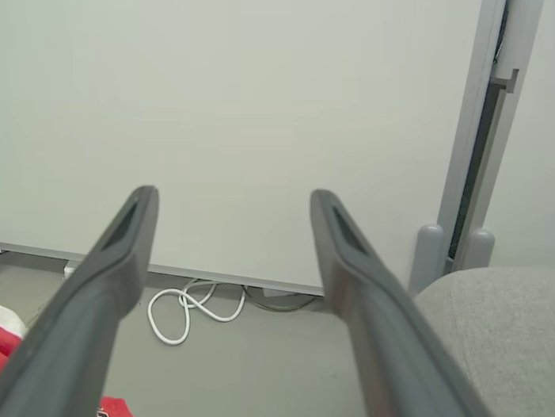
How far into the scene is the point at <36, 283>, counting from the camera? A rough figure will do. Roughly 34 in
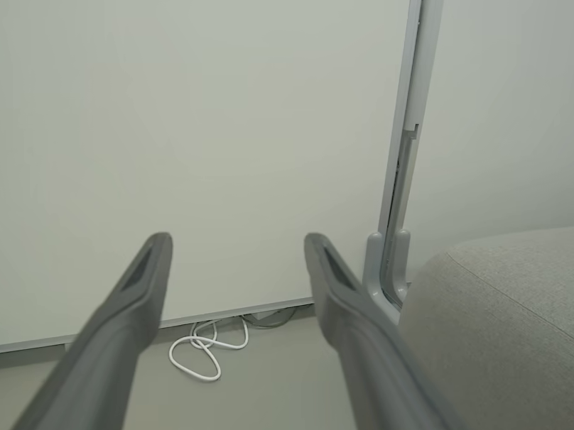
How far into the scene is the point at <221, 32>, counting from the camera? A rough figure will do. Roughly 24 in
